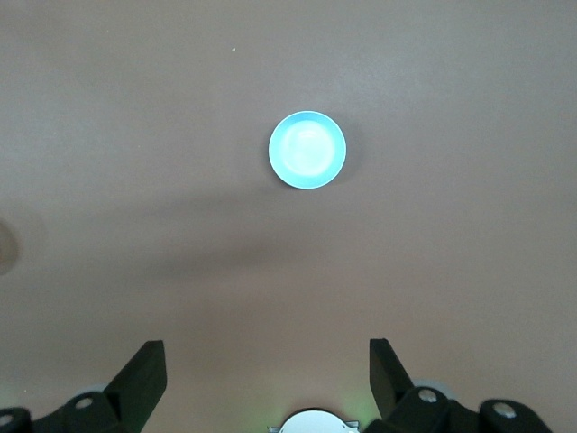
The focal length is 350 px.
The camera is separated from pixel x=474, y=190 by 58.5 centimeters.
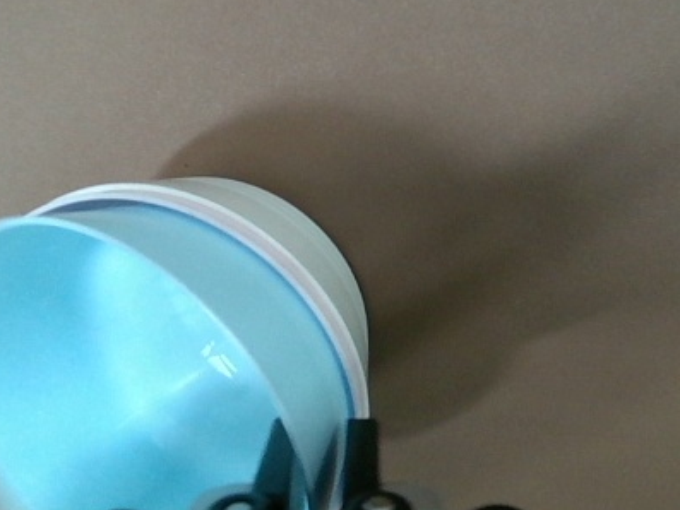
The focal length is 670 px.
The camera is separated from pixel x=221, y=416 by 20.3 centimeters.
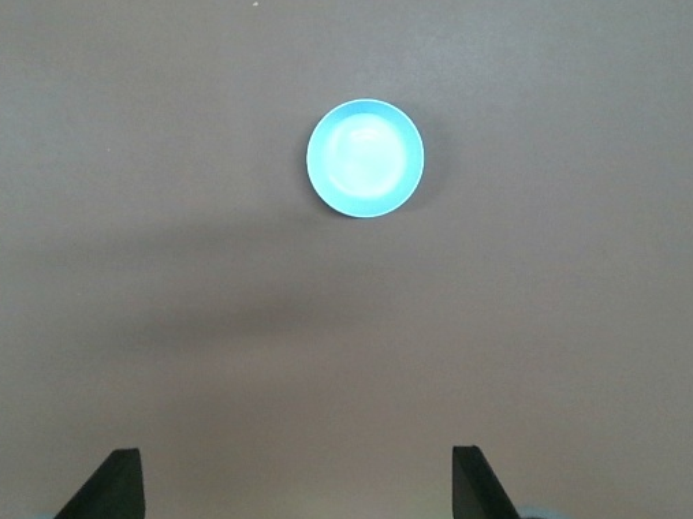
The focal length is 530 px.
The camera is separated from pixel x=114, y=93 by 57.3 centimeters.
